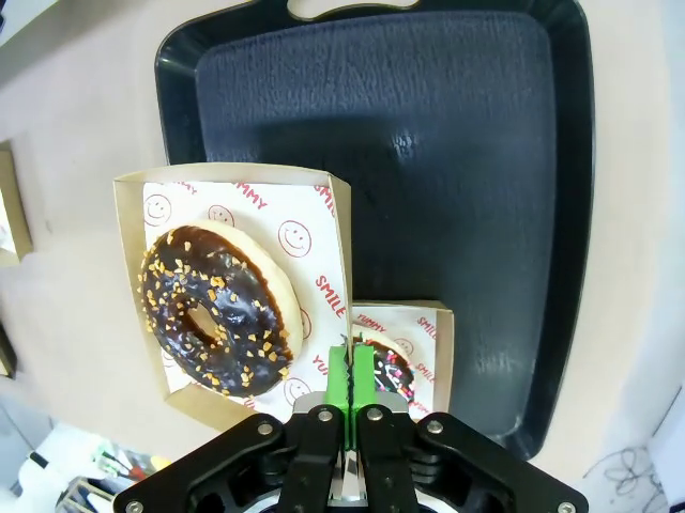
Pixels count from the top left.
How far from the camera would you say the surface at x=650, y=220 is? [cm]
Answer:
22.9 cm
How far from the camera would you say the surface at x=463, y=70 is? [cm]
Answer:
21.7 cm
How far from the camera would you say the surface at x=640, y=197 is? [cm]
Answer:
22.4 cm
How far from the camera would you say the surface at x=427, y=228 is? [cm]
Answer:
26.2 cm
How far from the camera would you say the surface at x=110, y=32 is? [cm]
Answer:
24.4 cm
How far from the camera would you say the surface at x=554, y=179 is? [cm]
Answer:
23.1 cm
